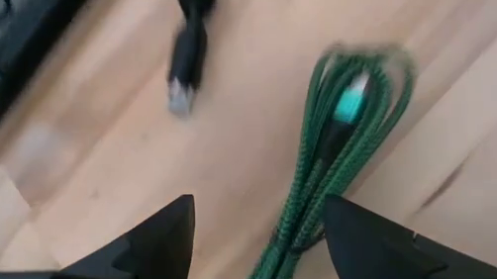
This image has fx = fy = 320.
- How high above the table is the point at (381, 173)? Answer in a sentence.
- It's 0.0 centimetres up.
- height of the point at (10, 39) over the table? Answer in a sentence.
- Its height is 1.5 centimetres.
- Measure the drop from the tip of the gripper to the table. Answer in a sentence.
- The drop is 3.0 centimetres.
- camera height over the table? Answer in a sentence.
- It's 13.9 centimetres up.
